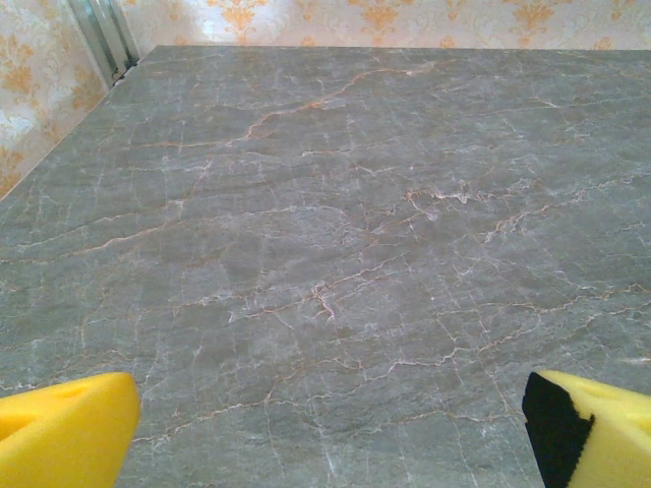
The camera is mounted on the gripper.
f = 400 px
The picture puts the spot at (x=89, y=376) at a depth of 176 mm.
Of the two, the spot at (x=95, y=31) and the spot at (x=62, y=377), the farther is the spot at (x=95, y=31).
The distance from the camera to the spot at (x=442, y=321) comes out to 185 mm.
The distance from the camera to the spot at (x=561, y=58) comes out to 354 mm.
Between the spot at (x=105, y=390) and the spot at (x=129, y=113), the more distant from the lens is the spot at (x=129, y=113).
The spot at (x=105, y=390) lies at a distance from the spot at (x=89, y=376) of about 111 mm.
